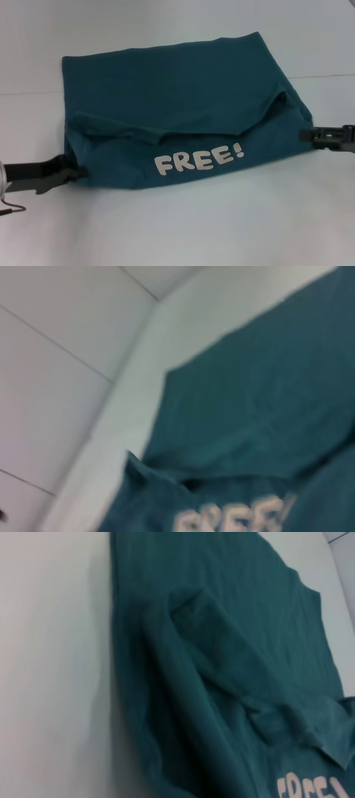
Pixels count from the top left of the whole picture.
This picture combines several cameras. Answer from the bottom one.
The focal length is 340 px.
Between the lettering located at (313, 790) and the surface at (58, 763), the one closer to the camera is the surface at (58, 763).
The camera depth at the surface at (29, 739) is 6.4 in.
The estimated depth of the surface at (171, 715) from the camera is 9.3 in.
In the real scene, the lettering located at (313, 790) and the surface at (179, 767) are separated by 8.9 in, point to point.
Seen from the camera, of the surface at (178, 557) and the surface at (75, 594) the further one is the surface at (178, 557).
The surface at (316, 584) appears at a camera distance of 29.7 in.
The distance from the camera to the surface at (179, 767) is 8.8 in.
